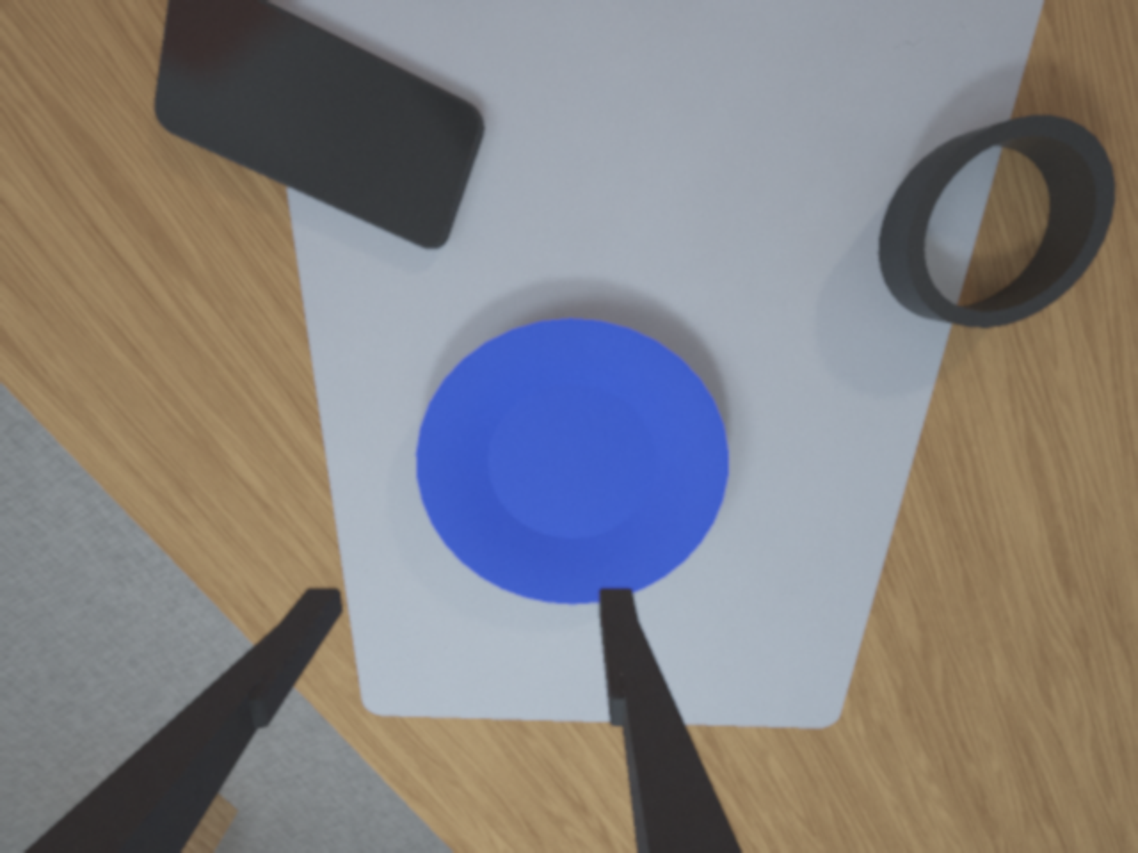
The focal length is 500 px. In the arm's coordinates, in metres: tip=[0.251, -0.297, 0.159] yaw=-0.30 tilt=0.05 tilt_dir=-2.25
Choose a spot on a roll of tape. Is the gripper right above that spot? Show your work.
Roll of tape: at (1060, 246)
Going straight down, the gripper lands at: (529, 400)
Error right in the picture ≈ 0.264 m
Error up in the picture ≈ 0.083 m
Picture right, in the arm's axes = (cos(yaw), sin(yaw)) = (cos(-0.30), sin(-0.30)) = (0.955, -0.296)
Picture up, in the arm's axes = (-sin(yaw), cos(yaw)) = (0.296, 0.955)
Move = error right × picture right + error up × picture up = 0.264 × (0.955, -0.296) + 0.083 × (0.296, 0.955) = (0.277, 0.001) m
Target = tip + move = (0.251, -0.297) + (0.277, 0.001) = (0.528, -0.296) m
Distance to move = √(0.277² + 0.001²) = 0.277 m
Lined up (within 0.02 m)? 0.277 ≥ 0.02, so no
